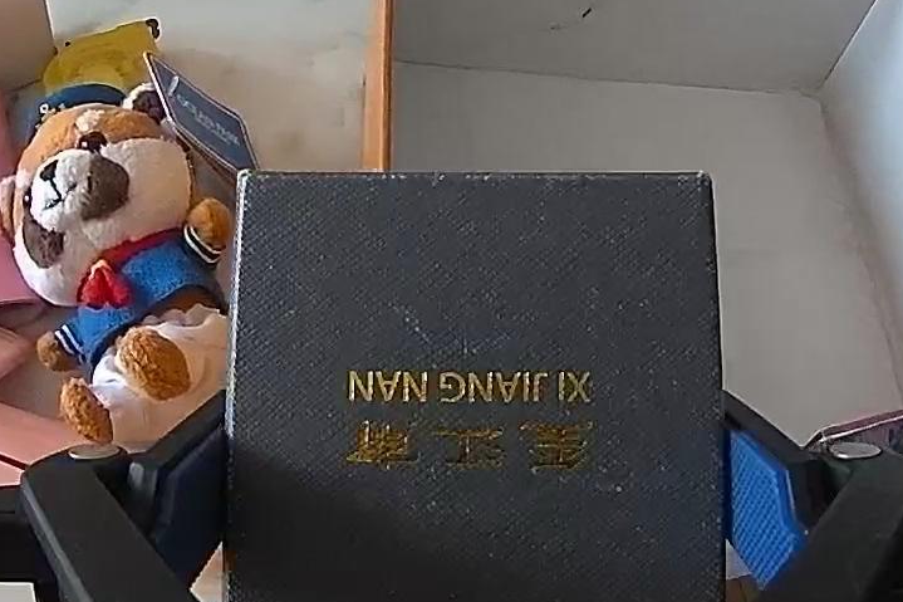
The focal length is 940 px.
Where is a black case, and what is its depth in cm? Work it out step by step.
Location: (472, 414)
Edges: (228, 418), (717, 421)
Size in the image = sqrt((717 - 228)**2 + (421 - 418)**2) = 489 px
Real size ~ 6.1 cm
Depth = focal length * real size / size in the image = 940 * 6.1 / 489 = 11.7 cm
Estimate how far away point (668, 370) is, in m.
0.113
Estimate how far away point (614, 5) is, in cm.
34.9
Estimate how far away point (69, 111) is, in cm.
27.8
